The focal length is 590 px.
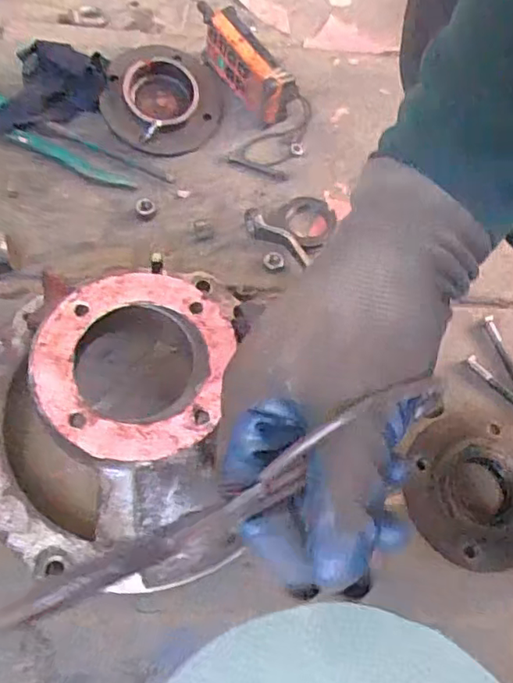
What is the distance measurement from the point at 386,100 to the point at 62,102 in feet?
1.455

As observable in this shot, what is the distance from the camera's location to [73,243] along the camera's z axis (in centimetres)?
73.8

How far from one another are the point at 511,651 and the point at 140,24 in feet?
3.091

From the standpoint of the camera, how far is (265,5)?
3.104 feet

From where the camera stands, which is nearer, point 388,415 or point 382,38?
point 388,415

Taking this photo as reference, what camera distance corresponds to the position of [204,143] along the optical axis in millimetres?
788

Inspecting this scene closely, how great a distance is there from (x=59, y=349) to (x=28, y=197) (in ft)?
1.205

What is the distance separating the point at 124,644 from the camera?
1.719 ft

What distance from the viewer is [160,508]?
0.460 meters

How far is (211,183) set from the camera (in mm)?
762

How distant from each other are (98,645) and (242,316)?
1.056 feet

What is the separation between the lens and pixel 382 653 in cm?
21.0

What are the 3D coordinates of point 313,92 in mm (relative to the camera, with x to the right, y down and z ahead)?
(79, -345, 826)

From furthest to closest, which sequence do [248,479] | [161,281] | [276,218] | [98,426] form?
[276,218], [161,281], [98,426], [248,479]

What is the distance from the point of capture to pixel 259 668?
0.209 metres

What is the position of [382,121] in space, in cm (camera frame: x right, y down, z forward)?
(18.2, -31.6, 85.5)

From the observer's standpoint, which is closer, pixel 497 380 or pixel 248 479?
pixel 248 479

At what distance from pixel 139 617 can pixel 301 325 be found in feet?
1.384

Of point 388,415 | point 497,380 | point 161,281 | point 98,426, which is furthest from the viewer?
point 497,380

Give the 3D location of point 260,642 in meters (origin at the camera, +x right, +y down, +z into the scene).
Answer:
(0.001, 0.110, 0.213)

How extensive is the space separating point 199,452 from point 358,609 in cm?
25.8

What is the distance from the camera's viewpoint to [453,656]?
20.9cm

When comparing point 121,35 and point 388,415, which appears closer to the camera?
point 388,415
